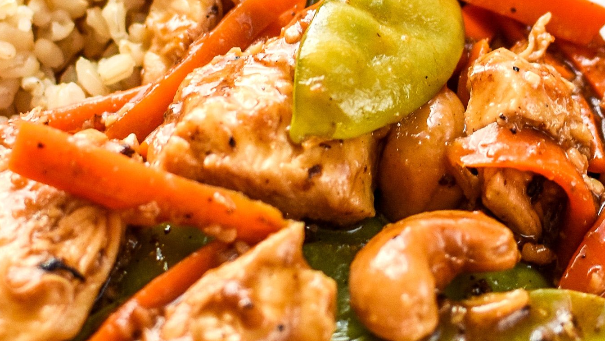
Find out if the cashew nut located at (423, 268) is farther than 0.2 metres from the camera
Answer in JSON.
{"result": true}
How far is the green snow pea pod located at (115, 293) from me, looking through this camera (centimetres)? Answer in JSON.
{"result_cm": 32.6}
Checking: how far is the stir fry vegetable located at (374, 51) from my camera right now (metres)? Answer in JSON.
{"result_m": 0.337}
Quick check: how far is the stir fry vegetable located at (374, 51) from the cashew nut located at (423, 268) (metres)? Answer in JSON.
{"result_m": 0.043}
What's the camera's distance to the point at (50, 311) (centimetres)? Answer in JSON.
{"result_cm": 31.2}
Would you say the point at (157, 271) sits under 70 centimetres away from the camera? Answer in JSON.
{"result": true}
